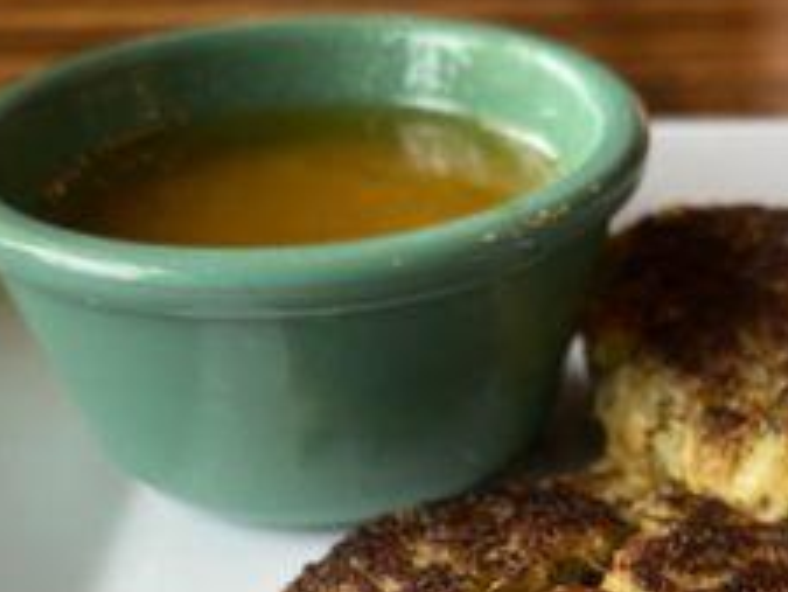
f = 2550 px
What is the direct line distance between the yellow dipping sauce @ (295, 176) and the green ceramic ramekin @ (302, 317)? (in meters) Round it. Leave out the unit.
0.03
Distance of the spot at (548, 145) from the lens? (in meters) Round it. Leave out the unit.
0.28
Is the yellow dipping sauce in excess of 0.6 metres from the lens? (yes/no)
No
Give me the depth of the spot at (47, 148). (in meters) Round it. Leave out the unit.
0.27
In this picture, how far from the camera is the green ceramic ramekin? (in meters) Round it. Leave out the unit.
0.25
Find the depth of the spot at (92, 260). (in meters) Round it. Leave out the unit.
0.25
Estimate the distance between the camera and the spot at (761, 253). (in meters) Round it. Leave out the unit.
0.28
